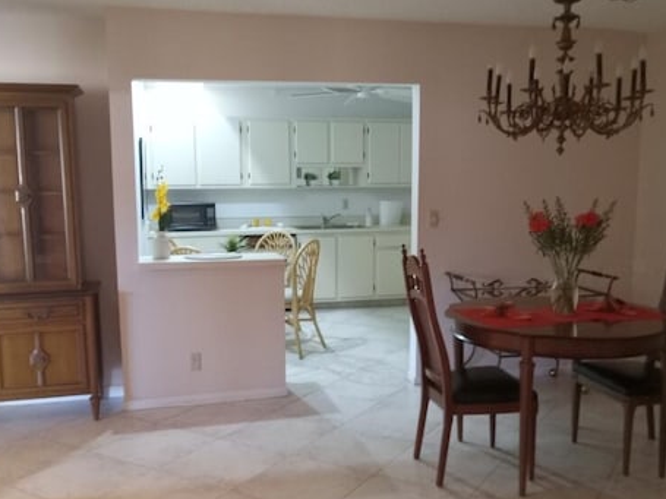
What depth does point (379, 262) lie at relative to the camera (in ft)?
23.8

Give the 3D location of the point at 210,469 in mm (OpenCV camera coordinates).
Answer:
(-609, 1088, 3151)

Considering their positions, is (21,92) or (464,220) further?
(464,220)

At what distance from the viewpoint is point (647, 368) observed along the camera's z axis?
319cm

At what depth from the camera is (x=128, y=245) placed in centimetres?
395

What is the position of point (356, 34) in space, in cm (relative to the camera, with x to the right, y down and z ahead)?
(15, -137, 417)

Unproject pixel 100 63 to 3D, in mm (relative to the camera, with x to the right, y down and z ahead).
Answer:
(-1482, -1181, 4169)

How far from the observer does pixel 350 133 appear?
742cm

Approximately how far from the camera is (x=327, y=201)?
7.71 meters

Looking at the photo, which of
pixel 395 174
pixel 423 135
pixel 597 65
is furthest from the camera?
pixel 395 174

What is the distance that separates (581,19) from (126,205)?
3076 mm

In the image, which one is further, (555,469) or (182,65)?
(182,65)

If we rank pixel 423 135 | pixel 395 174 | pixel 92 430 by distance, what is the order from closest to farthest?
pixel 92 430
pixel 423 135
pixel 395 174

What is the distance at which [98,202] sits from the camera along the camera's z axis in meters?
4.25

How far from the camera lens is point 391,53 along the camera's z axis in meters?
4.23

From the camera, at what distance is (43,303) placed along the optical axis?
3734 millimetres

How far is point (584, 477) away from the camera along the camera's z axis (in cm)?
302

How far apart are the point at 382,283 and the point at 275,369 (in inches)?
126

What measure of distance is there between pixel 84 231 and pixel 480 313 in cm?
264

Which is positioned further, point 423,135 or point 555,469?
point 423,135

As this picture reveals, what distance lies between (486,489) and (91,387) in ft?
7.71

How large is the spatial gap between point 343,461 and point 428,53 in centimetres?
265

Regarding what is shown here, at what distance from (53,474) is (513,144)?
3.47 m
